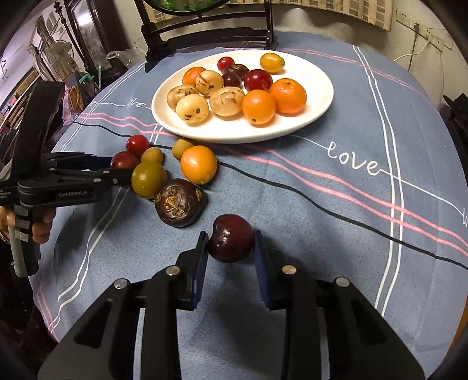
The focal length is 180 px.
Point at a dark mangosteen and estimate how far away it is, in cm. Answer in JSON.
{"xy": [180, 203], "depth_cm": 15.0}
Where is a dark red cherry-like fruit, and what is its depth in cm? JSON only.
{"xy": [231, 238], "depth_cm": 10.7}
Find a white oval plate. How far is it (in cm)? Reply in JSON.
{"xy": [310, 73], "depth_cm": 21.5}
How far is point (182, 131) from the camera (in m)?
0.168
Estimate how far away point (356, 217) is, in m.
0.132
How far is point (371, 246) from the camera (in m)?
0.117
